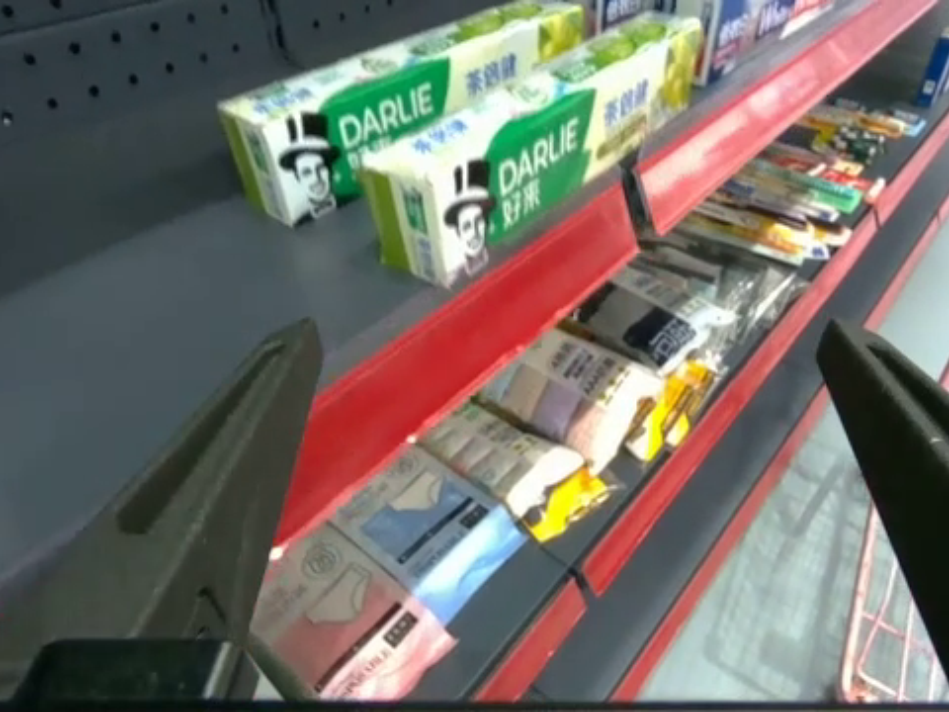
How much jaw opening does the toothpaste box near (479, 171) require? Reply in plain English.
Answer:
5.4 cm
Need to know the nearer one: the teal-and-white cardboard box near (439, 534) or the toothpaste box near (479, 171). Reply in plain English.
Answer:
That would be the toothpaste box.
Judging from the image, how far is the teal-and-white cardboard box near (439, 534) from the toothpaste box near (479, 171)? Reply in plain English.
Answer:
Close to 42.8 cm.
